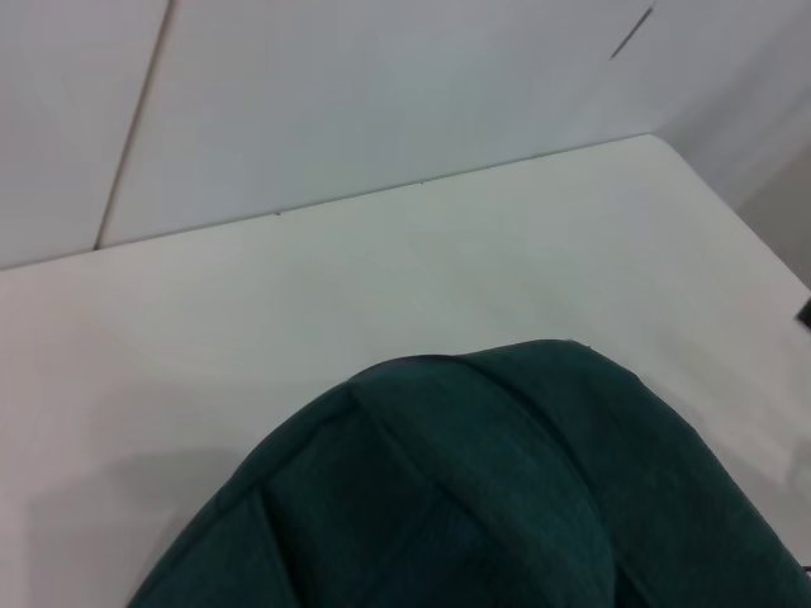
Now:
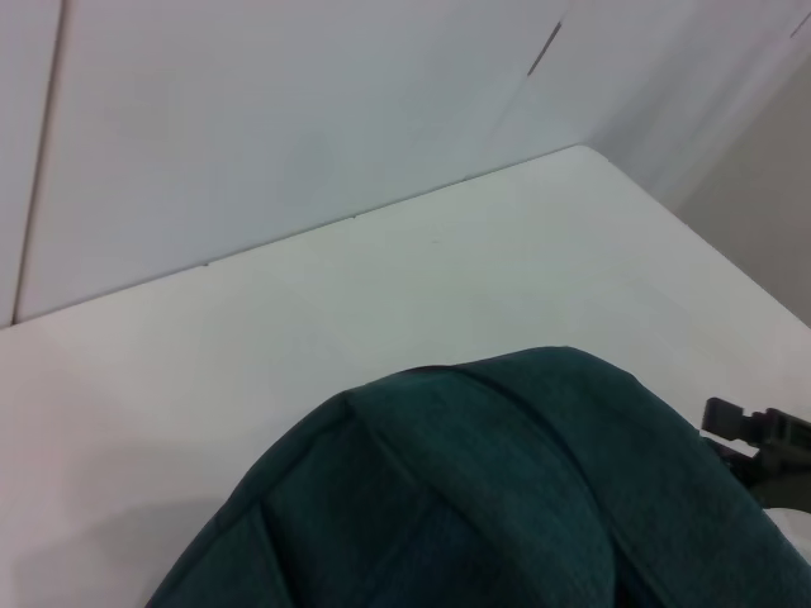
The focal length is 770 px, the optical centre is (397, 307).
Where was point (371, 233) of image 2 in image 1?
[436, 201]
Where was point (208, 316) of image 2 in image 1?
[275, 264]
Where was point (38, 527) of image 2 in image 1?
[107, 443]
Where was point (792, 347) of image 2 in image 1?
out of view
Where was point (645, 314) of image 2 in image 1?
[699, 311]
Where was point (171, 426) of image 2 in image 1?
[234, 364]
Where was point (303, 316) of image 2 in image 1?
[364, 274]
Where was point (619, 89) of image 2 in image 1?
[698, 81]
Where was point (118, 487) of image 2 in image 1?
[182, 415]
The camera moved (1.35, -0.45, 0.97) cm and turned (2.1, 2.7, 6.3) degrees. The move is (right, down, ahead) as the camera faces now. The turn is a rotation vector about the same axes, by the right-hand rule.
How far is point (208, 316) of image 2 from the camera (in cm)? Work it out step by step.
Match in image 1: (275, 264)
Lens distortion: small
With the camera's turn undone = (275, 264) rotated by (-2.1, -2.7, -6.3) degrees = (235, 308)
Shift in x = 235 - 208 = 27 px
Pixels from centre = 235 - 397 = -162 px
Depth = (focal length · move right - pixels from centre · move ahead) / shift = (770 · 1.35 - (-162) · 0.97) / 27 = (1039.5 - (-157.14)) / 27 = 1196.64 / 27 = 44.3 cm
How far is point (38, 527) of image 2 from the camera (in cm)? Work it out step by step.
Match in image 1: (107, 443)
Lens distortion: small
With the camera's turn undone = (107, 443) rotated by (-2.1, -2.7, -6.3) degrees = (81, 509)
Shift in x = 81 - 38 = 43 px
Pixels from centre = 81 - 397 = -316 px
Depth = (focal length · move right - pixels from centre · move ahead) / shift = (770 · 1.35 - (-316) · 0.97) / 43 = (1039.5 - (-306.52)) / 43 = 1346.02 / 43 = 31.3 cm
